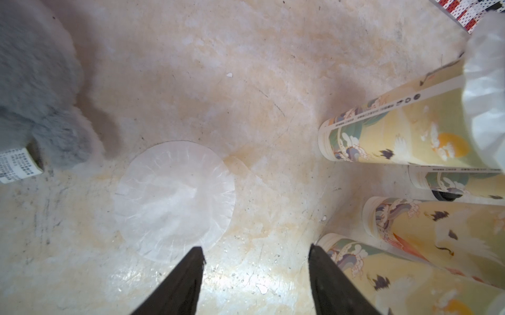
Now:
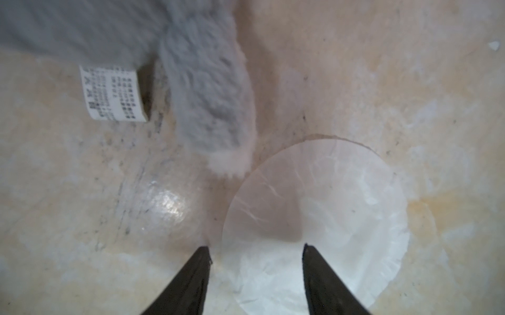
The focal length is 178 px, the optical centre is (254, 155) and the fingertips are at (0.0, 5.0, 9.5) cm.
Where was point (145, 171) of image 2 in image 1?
[50, 200]
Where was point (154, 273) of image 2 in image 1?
[76, 261]
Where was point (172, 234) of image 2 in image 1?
[81, 231]
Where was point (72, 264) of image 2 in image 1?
[10, 281]
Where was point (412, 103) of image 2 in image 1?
[201, 112]
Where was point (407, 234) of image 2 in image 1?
[231, 175]
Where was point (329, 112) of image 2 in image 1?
[156, 131]
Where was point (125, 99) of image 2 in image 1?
[23, 164]
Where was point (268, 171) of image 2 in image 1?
[131, 172]
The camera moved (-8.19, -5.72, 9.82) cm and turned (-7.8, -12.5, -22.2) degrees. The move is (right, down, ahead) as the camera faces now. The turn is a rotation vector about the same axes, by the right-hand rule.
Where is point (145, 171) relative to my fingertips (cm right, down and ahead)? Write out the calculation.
Same point in image 1: (50, 200)
Lens distortion: small
Without the rotation = (50, 200) rotated by (7.8, 12.5, 22.2) degrees = (125, 111)
Shift in y = 111 - 171 = -60 px
Pixels from centre = 111 - 155 = -44 px
Depth = (focal length * move down - pixels from centre * move ahead) / shift = (178 * (-5.72) - (-44) * 9.82) / (-60) = (-1018.16 - (-432.08)) / (-60) = -586.08 / (-60) = 9.8 cm
Right of the camera = (x - centre x) * depth / focal length = (145 - 254) * 9.8 / 178 = -6.0 cm
Down from the camera = (y - centre y) * depth / focal length = (171 - 155) * 9.8 / 178 = 0.9 cm
Offset = (right, down, depth) - fingertips = (-6.0, 0.9, 9.8) - (0.0, 5.0, 9.5) = (-6.0, -4.1, 0.3) cm
If I closed now, would that point be between the fingertips? no
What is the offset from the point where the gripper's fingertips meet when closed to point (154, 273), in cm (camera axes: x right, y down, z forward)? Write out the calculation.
Same point in image 1: (76, 261)
Lens distortion: small
Without the rotation = (76, 261) rotated by (7.8, 12.5, 22.2) degrees = (129, 165)
Shift in y = 165 - 273 = -108 px
Pixels from centre = 165 - 155 = 10 px
Depth = (focal length * move down - pixels from centre * move ahead) / shift = (178 * (-5.72) - 10 * 9.82) / (-108) = (-1018.16 - 98.2) / (-108) = -1116.36 / (-108) = 10.3 cm
Right of the camera ≈ -5.8 cm
Down from the camera ≈ 6.4 cm
Offset = (right, down, depth) - fingertips = (-5.8, 6.4, 10.3) - (0.0, 5.0, 9.5) = (-5.8, 1.4, 0.8) cm
If I closed now, would that point be between the fingertips? no
